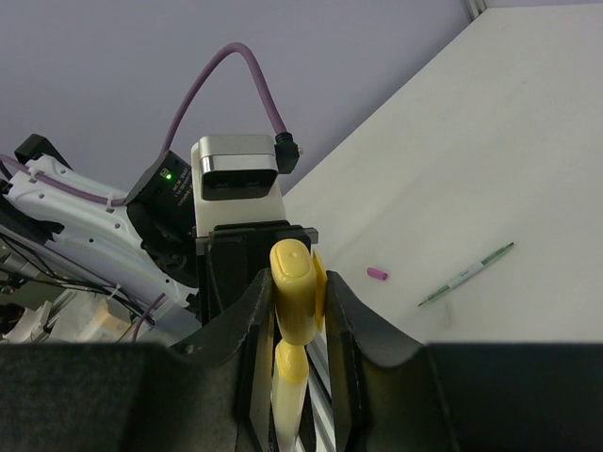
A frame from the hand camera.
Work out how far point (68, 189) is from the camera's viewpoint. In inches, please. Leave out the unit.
15.5
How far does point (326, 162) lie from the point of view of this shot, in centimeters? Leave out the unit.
81.8
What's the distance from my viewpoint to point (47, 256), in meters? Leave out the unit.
0.707
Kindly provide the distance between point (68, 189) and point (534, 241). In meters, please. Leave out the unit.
0.531
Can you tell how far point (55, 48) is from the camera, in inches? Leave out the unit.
23.6
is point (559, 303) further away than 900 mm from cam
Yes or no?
No.
